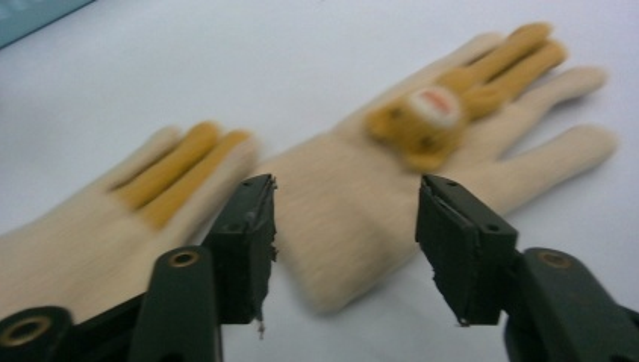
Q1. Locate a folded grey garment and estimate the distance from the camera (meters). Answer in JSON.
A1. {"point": null, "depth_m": null}

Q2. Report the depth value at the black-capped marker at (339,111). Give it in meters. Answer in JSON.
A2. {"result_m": null}

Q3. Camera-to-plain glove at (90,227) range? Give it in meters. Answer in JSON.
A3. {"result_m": 0.142}

